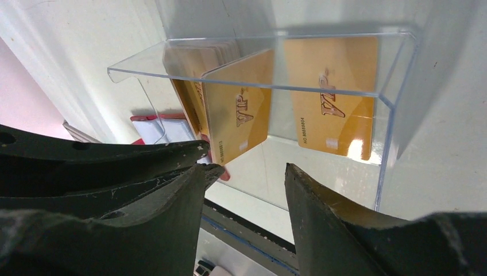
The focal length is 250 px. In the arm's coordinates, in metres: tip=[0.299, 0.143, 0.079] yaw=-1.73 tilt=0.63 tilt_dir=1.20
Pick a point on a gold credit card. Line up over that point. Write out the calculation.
Gold credit card: at (330, 63)
Spot straight below the gripper: (292, 115)
Gap right in the image ≈ 0.019 m
Gap up in the image ≈ 0.048 m
Image right, in the arm's axes = (cos(yaw), sin(yaw)) = (cos(-1.73), sin(-1.73)) = (-0.159, -0.987)
Image up, in the arm's axes = (-sin(yaw), cos(yaw)) = (0.987, -0.159)
Move = gap right × image right + gap up × image up = 0.019 × (-0.159, -0.987) + 0.048 × (0.987, -0.159) = (0.044, -0.026) m
New position = tip + move = (0.299, 0.143) + (0.044, -0.026) = (0.343, 0.117) m
Distance to move = √(0.044² + (-0.026)²) = 0.051 m
Lined up to begin with (within 0.02 m)? 0.051 ≥ 0.02, so no
